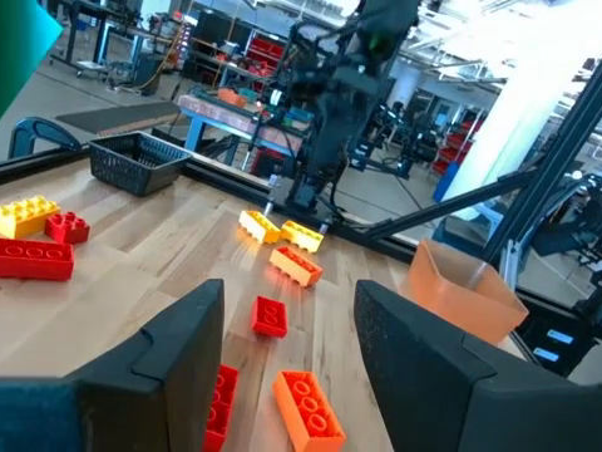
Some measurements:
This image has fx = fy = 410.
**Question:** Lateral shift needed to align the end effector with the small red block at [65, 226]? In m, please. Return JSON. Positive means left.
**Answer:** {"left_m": 0.215}

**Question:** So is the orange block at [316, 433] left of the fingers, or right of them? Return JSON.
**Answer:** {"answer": "right"}

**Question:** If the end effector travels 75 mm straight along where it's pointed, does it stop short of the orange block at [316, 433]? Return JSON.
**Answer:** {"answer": true}

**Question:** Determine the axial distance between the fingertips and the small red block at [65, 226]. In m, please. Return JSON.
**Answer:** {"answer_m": 0.303}

